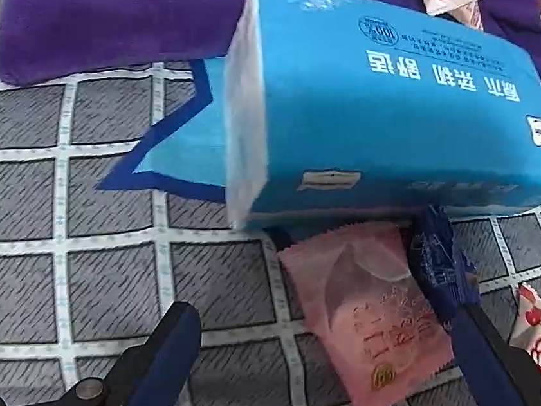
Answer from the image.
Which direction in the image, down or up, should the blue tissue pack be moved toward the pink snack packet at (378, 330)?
Down.
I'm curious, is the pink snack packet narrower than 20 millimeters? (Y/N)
N.
